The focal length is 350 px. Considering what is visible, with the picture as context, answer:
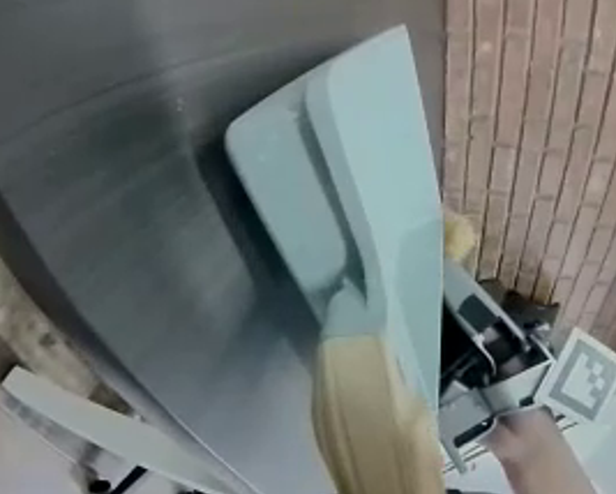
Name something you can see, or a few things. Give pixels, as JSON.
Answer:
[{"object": "pan", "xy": [356, 181]}]

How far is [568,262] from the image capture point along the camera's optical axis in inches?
30.97

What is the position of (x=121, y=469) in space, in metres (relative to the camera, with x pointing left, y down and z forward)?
(0.571, 0.594, 0.849)

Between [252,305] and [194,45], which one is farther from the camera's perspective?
[252,305]

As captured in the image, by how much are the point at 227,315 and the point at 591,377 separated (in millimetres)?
252

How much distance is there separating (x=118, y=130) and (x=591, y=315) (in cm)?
119.4

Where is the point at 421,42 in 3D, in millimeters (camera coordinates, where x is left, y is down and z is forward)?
(-138, -284, 442)

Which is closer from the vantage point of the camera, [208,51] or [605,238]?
[208,51]

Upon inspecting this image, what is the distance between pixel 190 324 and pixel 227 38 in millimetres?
99

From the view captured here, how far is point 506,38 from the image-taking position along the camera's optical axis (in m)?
0.608

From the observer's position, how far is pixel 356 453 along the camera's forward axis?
0.072 meters

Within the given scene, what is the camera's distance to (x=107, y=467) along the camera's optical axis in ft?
2.668

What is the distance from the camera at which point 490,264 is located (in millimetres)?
899

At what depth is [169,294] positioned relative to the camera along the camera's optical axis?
0.107 meters

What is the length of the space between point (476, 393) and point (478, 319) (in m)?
0.058

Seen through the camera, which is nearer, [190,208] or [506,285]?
[190,208]

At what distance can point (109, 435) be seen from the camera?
1.531ft

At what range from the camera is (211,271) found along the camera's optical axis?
124mm
